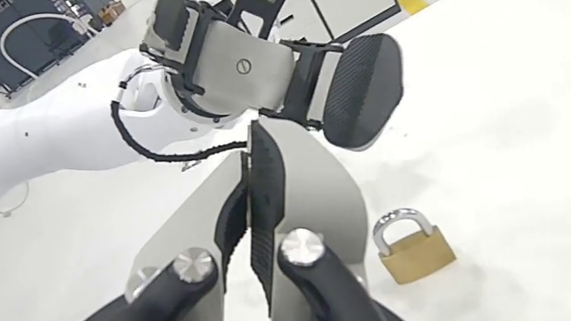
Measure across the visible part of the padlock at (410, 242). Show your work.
Real size ≈ 4.3 cm
Endpoints: (380, 261), (436, 227)
Size in pixels = √((436 − 380)² + (261 − 227)²) = 66 px
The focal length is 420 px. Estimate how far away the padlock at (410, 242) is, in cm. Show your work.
Depth = focal length × real size ÷ size in pixels = 420 × 4.3 ÷ 66 = 27.4 cm
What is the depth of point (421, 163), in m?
0.375
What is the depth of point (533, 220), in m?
0.273
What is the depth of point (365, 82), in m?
0.206
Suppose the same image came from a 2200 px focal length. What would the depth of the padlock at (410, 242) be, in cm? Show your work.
Depth = focal length × real size ÷ size in pixels = 2200 × 4.3 ÷ 66 = 143.3 cm
